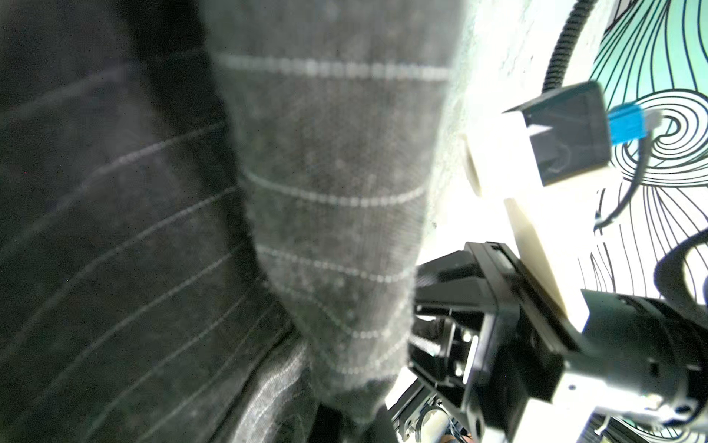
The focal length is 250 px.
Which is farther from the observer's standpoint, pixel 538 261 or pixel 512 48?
pixel 512 48

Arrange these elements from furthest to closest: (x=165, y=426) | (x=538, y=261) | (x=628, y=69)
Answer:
(x=628, y=69), (x=538, y=261), (x=165, y=426)

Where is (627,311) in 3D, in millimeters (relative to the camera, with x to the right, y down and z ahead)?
(129, 40, 120)

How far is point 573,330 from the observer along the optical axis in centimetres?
10.1

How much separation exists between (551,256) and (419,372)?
0.09 m

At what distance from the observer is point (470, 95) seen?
0.17m

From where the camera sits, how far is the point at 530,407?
0.305 ft

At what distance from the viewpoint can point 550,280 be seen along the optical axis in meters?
0.11

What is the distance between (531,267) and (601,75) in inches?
16.20

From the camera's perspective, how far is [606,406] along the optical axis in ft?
0.35

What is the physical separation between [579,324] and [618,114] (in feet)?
0.25

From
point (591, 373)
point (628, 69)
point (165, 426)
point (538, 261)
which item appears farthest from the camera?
point (628, 69)

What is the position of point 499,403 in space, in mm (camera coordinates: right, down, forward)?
(41, 48, 70)

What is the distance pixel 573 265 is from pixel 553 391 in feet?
0.15

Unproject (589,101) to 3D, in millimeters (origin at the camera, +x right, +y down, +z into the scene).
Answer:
(81, -38, 88)

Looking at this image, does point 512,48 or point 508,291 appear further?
point 512,48

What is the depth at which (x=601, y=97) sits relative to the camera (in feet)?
0.29

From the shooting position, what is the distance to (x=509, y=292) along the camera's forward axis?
118 mm

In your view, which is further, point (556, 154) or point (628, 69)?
point (628, 69)

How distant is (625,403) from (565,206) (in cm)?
8.6

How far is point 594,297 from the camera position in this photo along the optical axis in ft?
0.42

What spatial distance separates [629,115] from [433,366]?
13.3 centimetres

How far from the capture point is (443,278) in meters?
0.15
